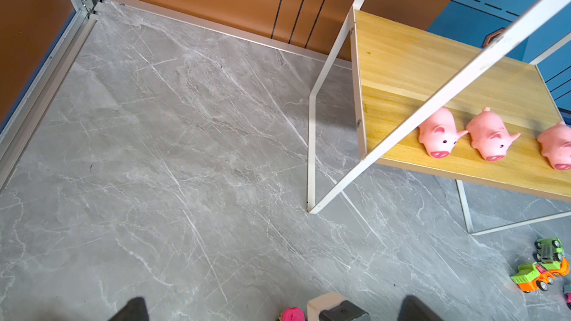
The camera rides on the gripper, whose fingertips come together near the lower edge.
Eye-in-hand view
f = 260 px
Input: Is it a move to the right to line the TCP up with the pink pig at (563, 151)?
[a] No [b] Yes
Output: b
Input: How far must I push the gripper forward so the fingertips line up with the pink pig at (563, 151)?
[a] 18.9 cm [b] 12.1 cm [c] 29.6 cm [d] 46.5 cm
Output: a
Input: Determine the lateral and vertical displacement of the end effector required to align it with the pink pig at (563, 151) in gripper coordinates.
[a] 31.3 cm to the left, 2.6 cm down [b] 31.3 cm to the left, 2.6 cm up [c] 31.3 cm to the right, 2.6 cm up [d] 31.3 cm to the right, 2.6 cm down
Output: d
